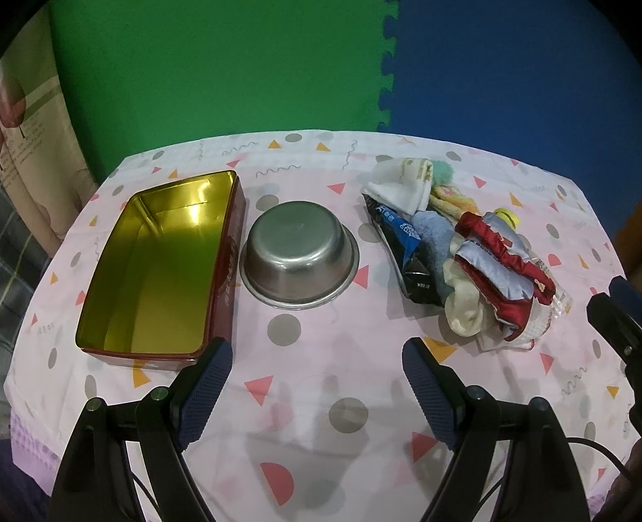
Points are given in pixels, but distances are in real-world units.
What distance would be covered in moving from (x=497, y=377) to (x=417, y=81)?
46.5cm

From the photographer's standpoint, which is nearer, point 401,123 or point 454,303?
point 454,303

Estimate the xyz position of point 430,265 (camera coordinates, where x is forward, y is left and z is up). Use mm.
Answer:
(227, -104, -4)

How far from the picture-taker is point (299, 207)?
261 millimetres

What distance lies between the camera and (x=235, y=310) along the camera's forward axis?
0.24 meters

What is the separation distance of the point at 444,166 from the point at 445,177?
0.02 meters

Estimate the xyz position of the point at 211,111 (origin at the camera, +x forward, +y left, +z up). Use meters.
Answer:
(0.424, 0.221, 0.307)

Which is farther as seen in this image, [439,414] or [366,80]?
[366,80]

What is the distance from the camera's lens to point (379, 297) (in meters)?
0.24

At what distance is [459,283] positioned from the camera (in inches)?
7.29

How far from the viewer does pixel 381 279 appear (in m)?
0.25

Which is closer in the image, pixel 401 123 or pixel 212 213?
pixel 212 213

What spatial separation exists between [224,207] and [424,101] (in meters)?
0.40

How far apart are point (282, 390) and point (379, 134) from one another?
44.1 centimetres

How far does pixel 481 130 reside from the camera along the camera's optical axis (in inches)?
15.41

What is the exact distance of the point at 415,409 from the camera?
17.7 cm

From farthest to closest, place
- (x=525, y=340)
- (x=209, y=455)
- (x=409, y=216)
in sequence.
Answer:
(x=409, y=216) → (x=525, y=340) → (x=209, y=455)

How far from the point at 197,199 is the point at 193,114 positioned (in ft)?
0.85

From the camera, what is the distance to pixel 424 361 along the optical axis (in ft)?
0.29

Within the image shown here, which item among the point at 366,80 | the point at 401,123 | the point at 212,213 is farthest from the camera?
the point at 401,123

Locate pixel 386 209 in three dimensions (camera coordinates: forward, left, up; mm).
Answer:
(273, -72, 57)

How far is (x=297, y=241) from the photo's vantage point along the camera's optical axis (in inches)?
9.23

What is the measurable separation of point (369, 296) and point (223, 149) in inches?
15.13
